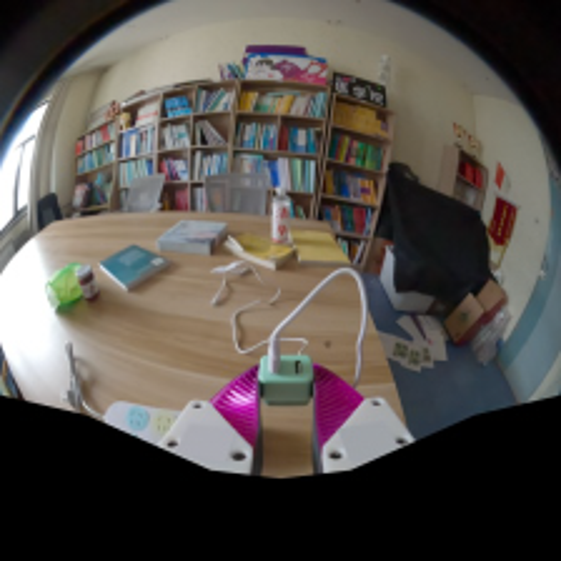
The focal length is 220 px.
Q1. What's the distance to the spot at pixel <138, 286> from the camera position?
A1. 0.51 metres

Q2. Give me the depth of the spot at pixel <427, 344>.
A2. 1.27 metres

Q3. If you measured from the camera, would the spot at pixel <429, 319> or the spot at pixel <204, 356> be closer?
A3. the spot at pixel <204, 356>

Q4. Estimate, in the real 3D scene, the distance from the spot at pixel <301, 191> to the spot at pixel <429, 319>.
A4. 1.56 metres

